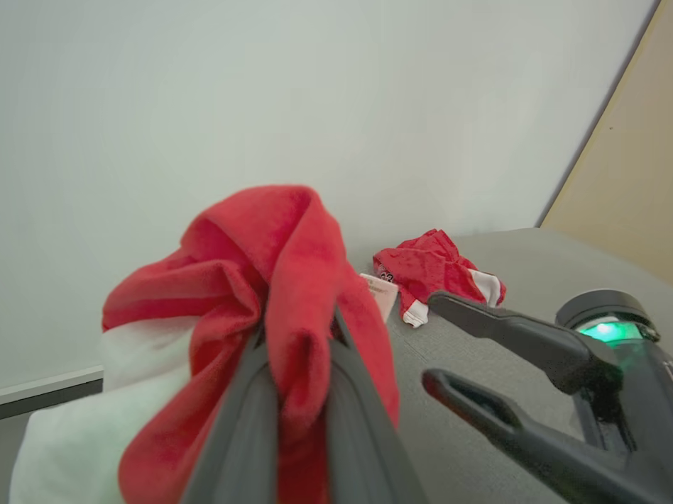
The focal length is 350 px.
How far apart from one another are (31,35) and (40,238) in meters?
0.264

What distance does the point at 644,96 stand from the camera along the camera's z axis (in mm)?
1364

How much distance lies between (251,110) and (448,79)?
0.504 meters

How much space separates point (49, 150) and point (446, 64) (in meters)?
0.798

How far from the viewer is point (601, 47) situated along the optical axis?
49.58 inches

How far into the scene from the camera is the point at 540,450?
4.55 inches

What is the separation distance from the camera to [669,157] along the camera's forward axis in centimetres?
132.2

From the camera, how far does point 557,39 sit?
3.467 feet

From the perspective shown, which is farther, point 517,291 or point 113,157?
point 517,291

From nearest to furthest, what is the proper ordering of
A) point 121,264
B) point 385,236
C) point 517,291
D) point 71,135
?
point 71,135 < point 121,264 < point 517,291 < point 385,236

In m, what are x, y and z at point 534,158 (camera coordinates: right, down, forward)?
(0.713, -0.338, 1.354)

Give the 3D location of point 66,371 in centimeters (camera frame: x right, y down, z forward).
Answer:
(-49.9, 22.3, 56.6)

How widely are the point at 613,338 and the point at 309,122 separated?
0.592m

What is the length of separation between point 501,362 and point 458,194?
0.729 meters

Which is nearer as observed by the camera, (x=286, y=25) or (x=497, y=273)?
(x=286, y=25)

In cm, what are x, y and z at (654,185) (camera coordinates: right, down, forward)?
(113.8, -23.8, 135.7)

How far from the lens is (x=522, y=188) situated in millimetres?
1421

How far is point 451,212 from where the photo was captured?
1.164 meters

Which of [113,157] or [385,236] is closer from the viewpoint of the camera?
[113,157]

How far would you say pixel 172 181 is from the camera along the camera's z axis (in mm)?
543

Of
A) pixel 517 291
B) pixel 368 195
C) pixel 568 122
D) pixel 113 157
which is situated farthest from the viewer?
pixel 568 122

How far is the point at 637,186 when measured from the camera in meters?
1.395

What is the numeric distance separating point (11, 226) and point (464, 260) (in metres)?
0.680
